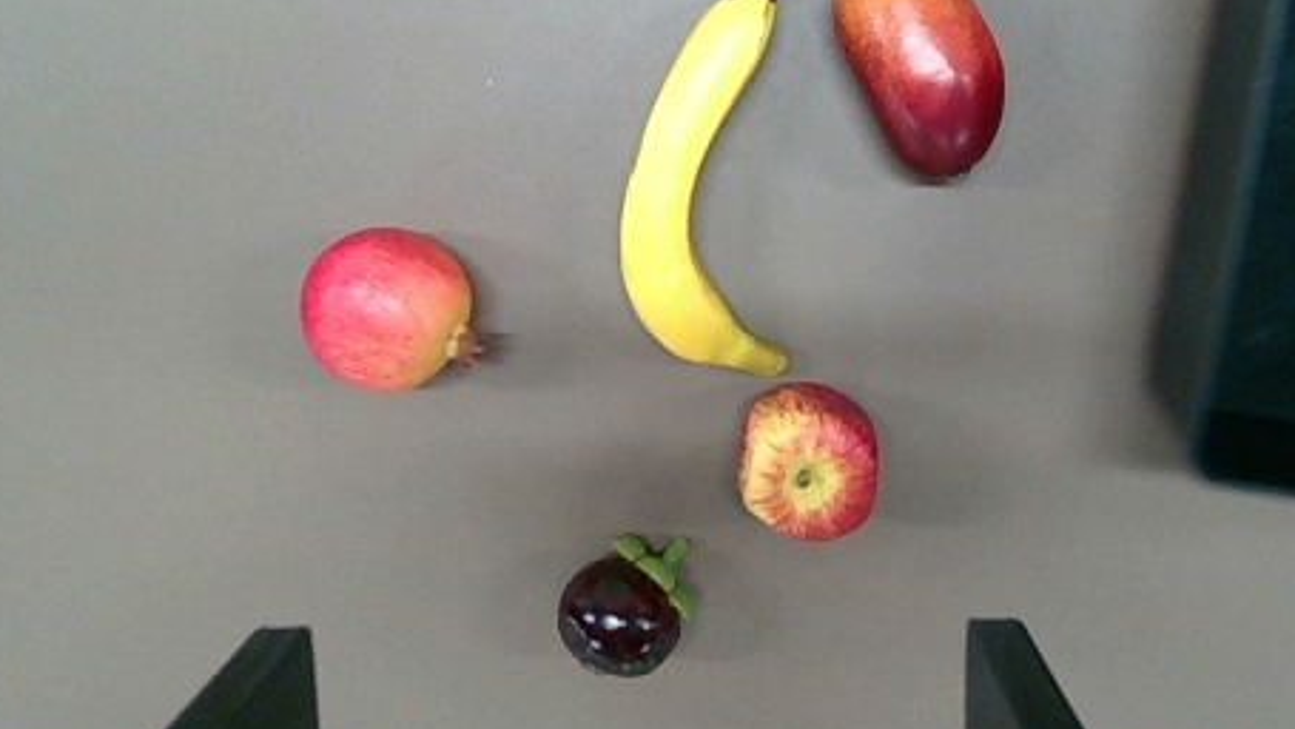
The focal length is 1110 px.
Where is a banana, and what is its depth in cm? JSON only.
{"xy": [681, 306], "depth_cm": 52.7}
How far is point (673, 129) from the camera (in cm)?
51.4
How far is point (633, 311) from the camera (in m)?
0.561
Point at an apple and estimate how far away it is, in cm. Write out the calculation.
Location: (806, 434)
Endpoints: (808, 383), (808, 539)
Apparent size = 539 − 383 = 156 px
Physical size ≈ 7.1 cm
Depth = focal length × physical size ÷ apparent size = 1110 × 7.1 ÷ 156 = 50.5 cm
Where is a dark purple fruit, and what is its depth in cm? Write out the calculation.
Location: (624, 605)
Endpoints: (626, 536), (626, 676)
Apparent size = 676 − 536 = 140 px
Physical size ≈ 6.6 cm
Depth = focal length × physical size ÷ apparent size = 1110 × 6.6 ÷ 140 = 52.3 cm
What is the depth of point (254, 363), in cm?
57.2
